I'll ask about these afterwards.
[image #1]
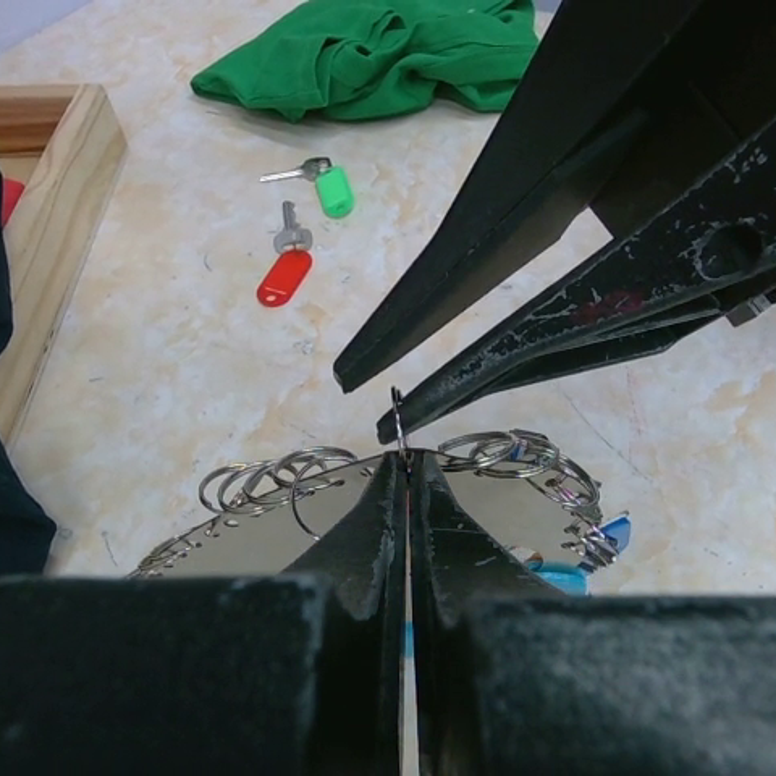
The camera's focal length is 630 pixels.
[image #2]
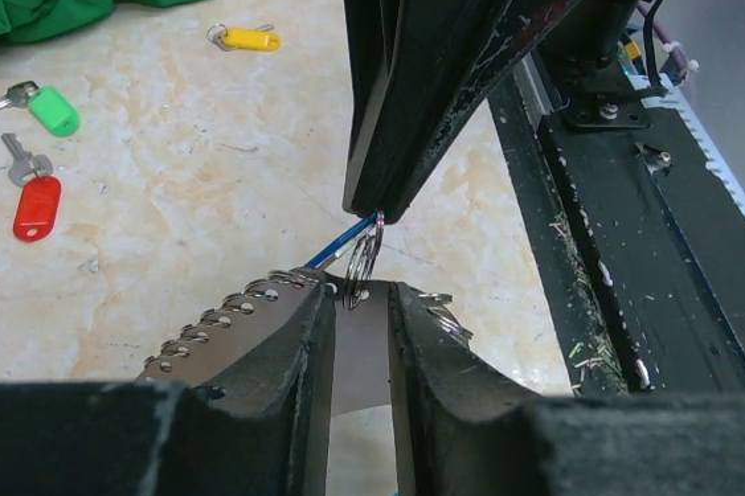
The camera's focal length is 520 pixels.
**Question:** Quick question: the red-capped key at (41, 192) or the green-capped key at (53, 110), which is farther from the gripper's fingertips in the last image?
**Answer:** The green-capped key

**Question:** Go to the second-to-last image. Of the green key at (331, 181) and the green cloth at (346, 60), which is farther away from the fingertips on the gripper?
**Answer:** The green cloth

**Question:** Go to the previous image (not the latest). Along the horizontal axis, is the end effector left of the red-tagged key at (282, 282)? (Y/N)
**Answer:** N

